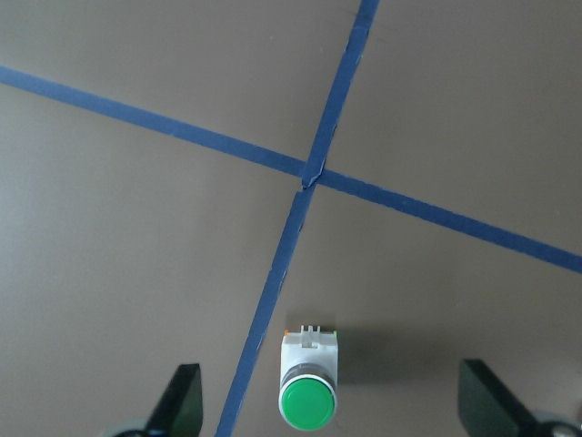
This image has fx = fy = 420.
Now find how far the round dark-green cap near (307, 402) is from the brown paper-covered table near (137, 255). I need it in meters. About 0.135 m
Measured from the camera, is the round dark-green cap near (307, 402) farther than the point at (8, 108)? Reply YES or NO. NO
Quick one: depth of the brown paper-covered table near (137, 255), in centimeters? About 26.0 cm
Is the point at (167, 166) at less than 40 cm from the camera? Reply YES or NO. YES
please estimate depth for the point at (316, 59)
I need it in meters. About 0.247 m
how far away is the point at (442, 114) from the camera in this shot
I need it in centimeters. About 24.7 cm
